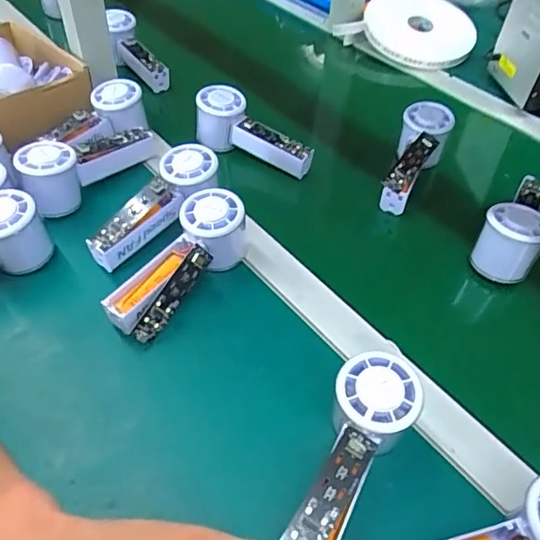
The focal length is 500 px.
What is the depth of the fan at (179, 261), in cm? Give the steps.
Opposite edges: (241, 200), (115, 327)
Physical size ≈ 15.7 cm
Apparent size = √((241 − 115)² + (327 − 200)²) = 179 px
Distance from the camera = focal length × physical size / apparent size = 500 × 15.7 / 179 = 43.9 cm
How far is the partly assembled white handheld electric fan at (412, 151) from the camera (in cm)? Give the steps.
Opposite edges: (434, 102), (396, 216)
Physical size ≈ 13.8 cm
Apparent size = √((434 − 396)² + (216 − 102)²) = 120 px
Distance from the camera = focal length × physical size / apparent size = 500 × 13.8 / 120 = 57.5 cm
